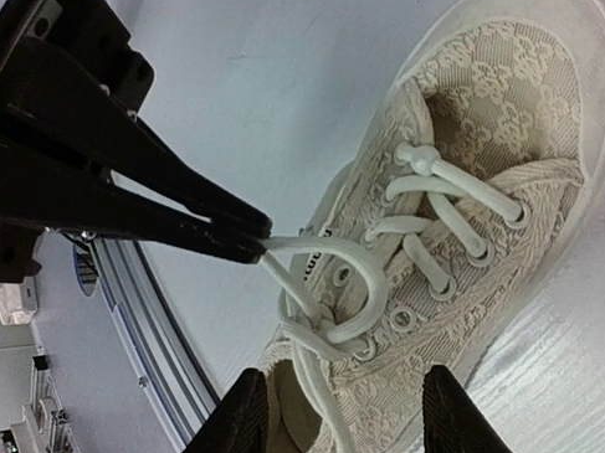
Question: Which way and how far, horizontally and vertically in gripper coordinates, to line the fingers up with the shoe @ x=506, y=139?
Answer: Right: 53 millimeters; up: 34 millimeters

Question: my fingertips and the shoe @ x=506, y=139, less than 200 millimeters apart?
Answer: Yes

